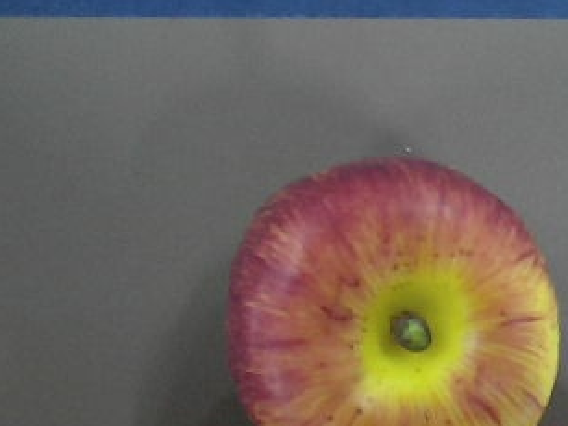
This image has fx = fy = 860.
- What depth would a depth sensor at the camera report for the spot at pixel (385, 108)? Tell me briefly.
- Depth: 22.1 cm.
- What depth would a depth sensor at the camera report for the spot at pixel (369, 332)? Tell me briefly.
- Depth: 16.8 cm.
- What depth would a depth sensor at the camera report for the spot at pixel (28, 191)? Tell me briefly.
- Depth: 22.6 cm.
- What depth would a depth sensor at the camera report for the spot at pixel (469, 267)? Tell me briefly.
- Depth: 16.6 cm.
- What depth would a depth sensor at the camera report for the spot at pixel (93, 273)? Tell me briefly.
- Depth: 22.6 cm.
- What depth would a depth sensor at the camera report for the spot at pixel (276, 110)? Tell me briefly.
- Depth: 22.2 cm.
